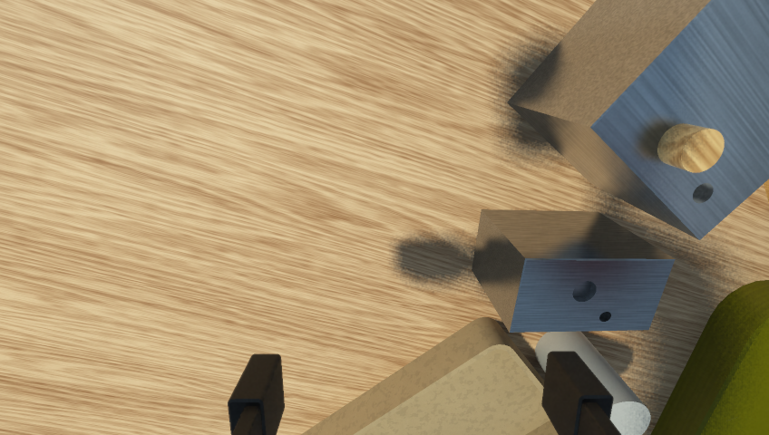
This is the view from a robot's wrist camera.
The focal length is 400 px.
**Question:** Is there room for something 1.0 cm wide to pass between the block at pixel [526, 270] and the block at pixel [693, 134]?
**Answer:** Yes

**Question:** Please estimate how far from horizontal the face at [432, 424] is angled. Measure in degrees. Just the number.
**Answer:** 0

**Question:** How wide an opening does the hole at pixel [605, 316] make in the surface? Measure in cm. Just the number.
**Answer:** 0.5

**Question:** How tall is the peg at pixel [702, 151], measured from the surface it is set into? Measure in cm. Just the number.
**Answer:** 1.0

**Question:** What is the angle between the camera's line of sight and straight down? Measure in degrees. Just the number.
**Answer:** 23

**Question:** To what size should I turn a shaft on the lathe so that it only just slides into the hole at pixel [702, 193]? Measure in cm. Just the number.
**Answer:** 0.7

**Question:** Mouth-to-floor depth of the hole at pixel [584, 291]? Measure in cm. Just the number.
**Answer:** 0.4

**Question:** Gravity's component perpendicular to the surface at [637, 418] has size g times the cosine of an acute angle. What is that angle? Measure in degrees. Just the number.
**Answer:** 0

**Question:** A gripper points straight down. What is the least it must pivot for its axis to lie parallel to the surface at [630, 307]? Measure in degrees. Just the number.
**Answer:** 90

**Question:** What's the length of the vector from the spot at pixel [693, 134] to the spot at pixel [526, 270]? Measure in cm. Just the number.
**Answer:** 7.1

